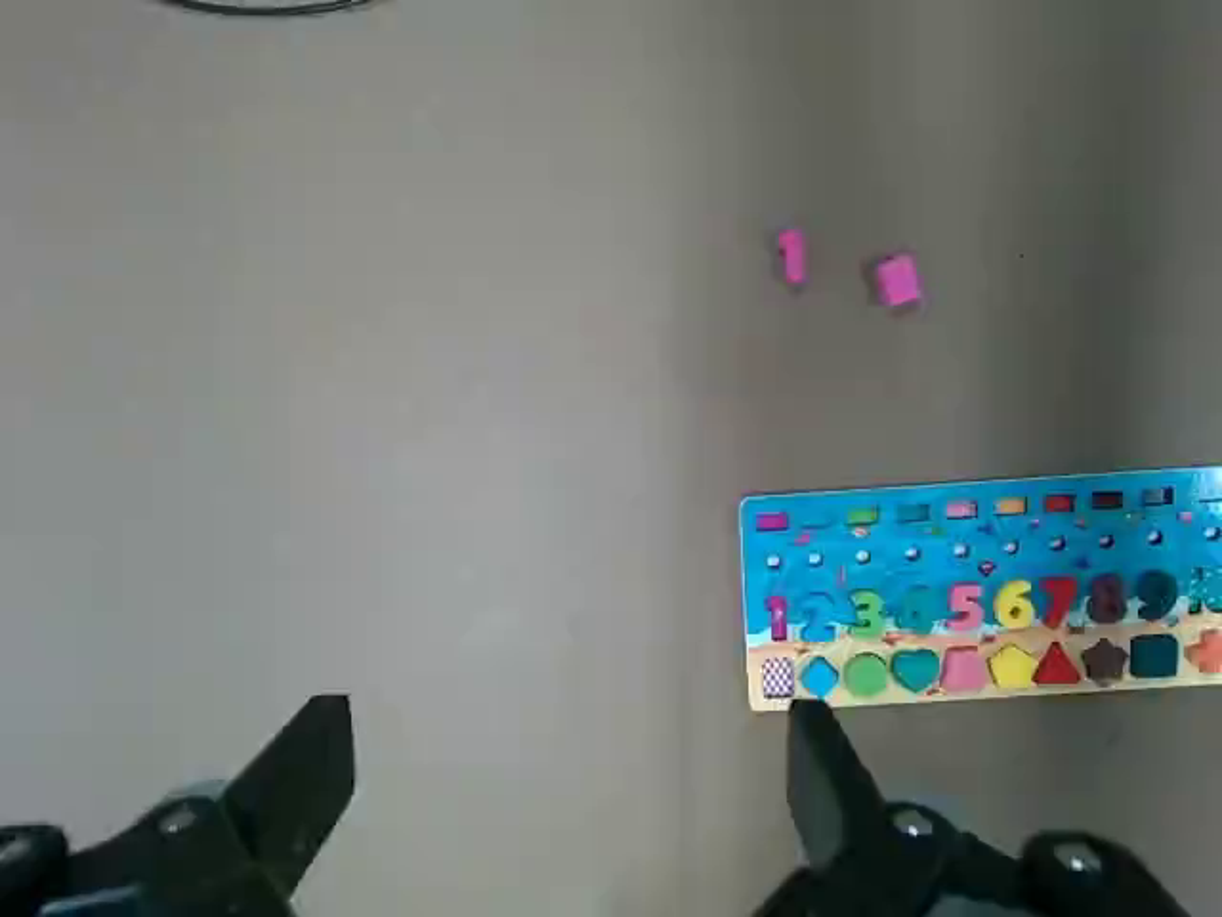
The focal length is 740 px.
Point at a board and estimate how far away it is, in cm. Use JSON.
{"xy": [1072, 583], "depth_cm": 58.5}
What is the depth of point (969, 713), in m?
0.604
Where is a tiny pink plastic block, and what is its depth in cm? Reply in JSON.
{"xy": [898, 281], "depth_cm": 54.6}
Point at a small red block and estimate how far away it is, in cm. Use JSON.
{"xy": [1054, 669], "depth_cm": 59.6}
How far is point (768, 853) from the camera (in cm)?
62.8
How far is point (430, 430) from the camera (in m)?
0.584
